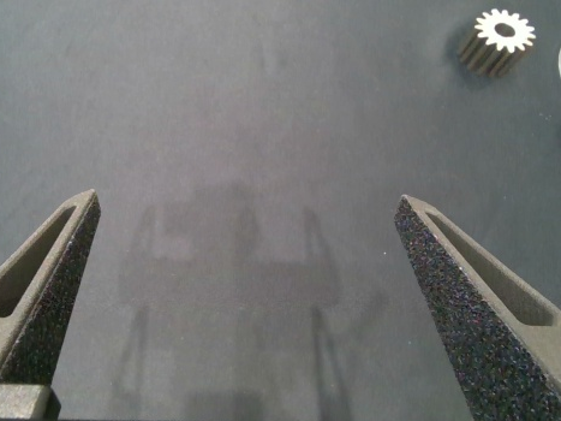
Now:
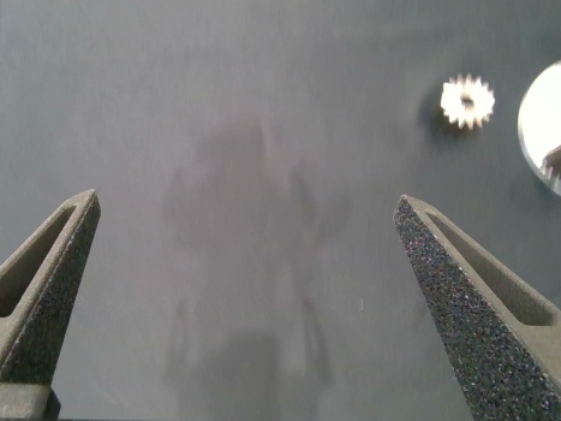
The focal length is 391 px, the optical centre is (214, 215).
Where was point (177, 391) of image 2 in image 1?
[130, 351]
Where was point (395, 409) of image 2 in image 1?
[433, 390]
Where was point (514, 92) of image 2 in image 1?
[555, 33]
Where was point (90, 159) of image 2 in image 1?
[55, 69]
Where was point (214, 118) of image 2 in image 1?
[209, 38]
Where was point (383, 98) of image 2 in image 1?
[404, 31]
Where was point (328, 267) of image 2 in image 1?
[341, 204]
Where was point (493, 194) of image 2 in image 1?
[537, 135]
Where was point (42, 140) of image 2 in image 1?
[0, 46]
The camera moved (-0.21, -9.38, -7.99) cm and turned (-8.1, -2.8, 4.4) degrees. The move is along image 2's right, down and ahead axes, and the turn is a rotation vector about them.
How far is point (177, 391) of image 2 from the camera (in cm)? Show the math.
In image 1: (130, 351)
Lens distortion: small
Without the rotation = (130, 351) rotated by (8.1, 2.8, -4.4) degrees = (161, 296)
Disparity in y = 296 - 391 = -95 px
Pixels from centre = 296 - 215 = 81 px
Depth = (focal length × move down - pixels from centre × move ahead) / disparity = (391 × (-9.38) - 81 × (-7.99)) / (-95) = (-3667.58 - (-647.19)) / (-95) = -3020.39 / (-95) = 31.8 cm
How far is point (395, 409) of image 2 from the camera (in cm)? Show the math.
In image 1: (433, 390)
Lens distortion: small
Without the rotation = (433, 390) rotated by (8.1, 2.8, -4.4) degrees = (458, 314)
Disparity in y = 314 - 409 = -95 px
Pixels from centre = 314 - 215 = 99 px
Depth = (focal length × move down - pixels from centre × move ahead) / disparity = (391 × (-9.38) - 99 × (-7.99)) / (-95) = (-3667.58 - (-791.01)) / (-95) = -2876.57 / (-95) = 30.3 cm
